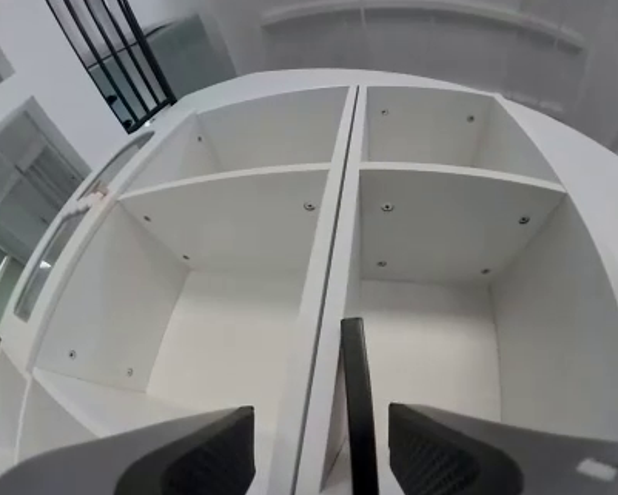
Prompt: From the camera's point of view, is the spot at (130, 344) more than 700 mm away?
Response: no

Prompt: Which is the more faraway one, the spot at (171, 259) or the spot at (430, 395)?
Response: spot at (171, 259)

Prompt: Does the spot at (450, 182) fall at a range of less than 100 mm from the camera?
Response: no

